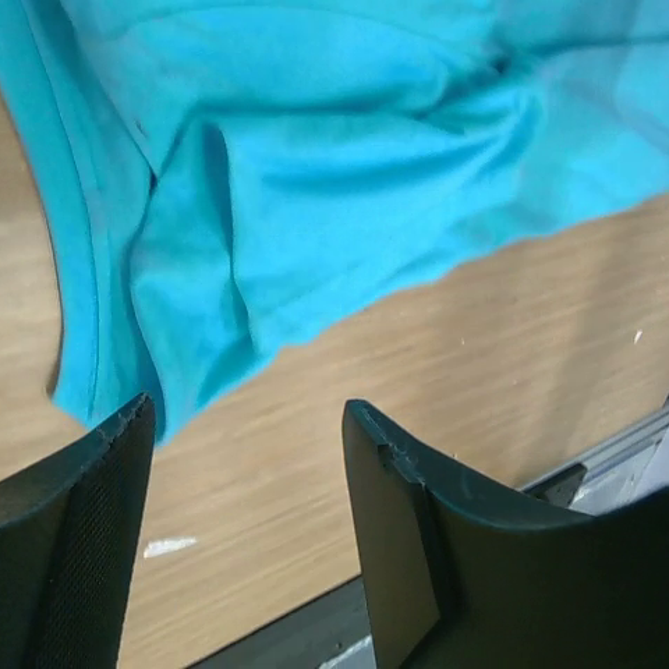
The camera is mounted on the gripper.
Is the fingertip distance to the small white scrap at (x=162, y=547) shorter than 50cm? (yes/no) Yes.
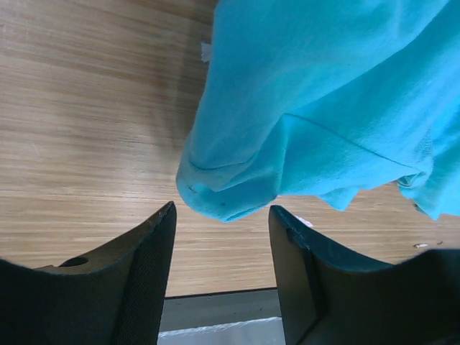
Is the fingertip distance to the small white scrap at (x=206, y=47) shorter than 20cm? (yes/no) Yes.
